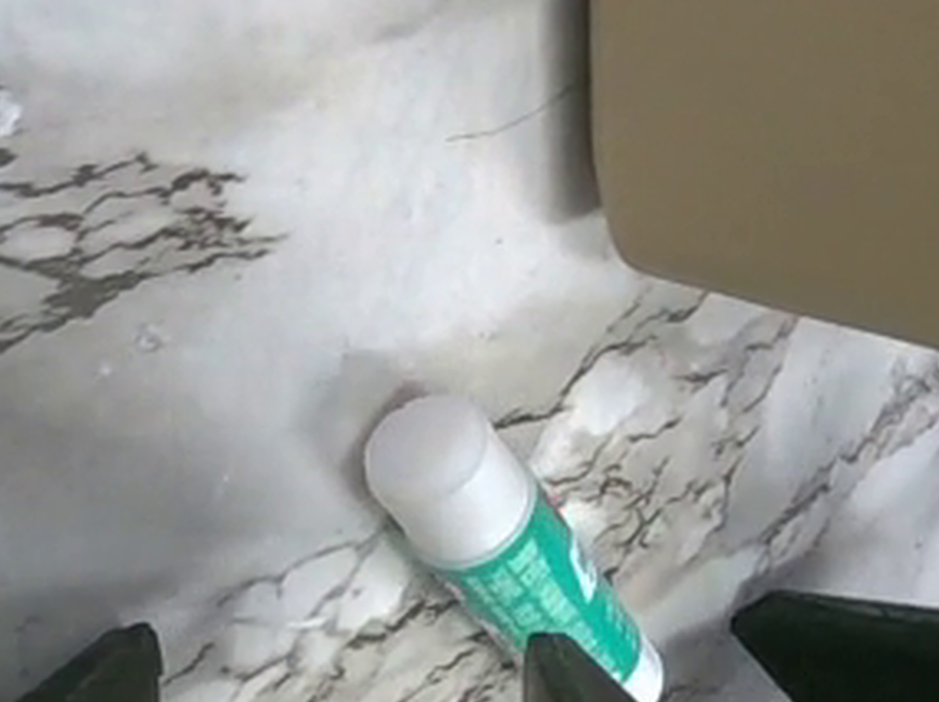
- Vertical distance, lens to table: 11 centimetres
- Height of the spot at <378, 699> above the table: 0 centimetres
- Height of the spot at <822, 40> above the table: 4 centimetres
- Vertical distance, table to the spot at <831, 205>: 5 centimetres
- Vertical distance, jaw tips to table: 2 centimetres
